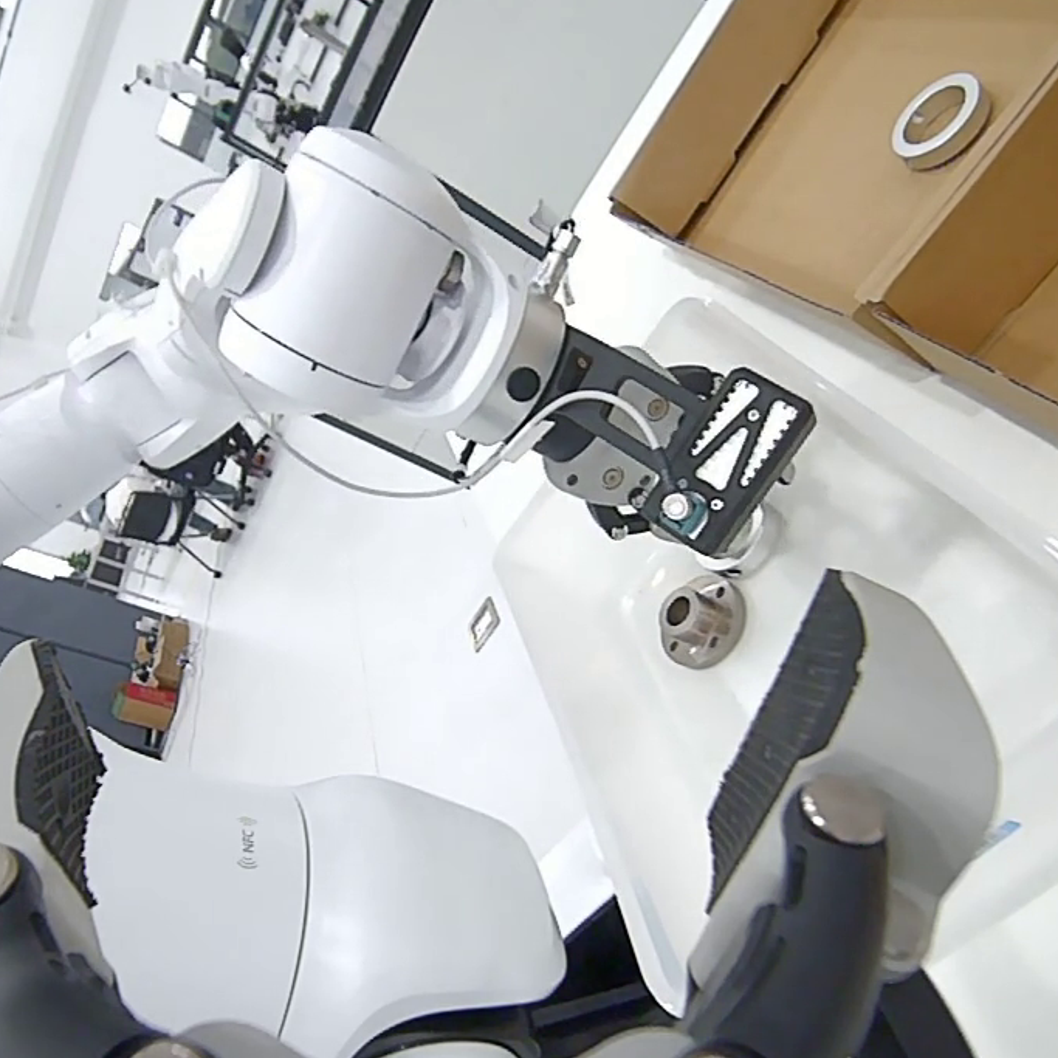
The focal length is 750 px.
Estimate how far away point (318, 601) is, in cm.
360.3
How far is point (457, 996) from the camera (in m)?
0.443
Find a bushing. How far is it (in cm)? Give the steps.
Location: (700, 618)
Endpoints: (702, 578), (702, 668)
Size in pixels = 668 - 578 = 90 px
Physical size ≈ 5.3 cm
Depth = focal length × physical size / size in pixels = 750 × 5.3 / 90 = 44.2 cm
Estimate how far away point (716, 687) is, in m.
0.417
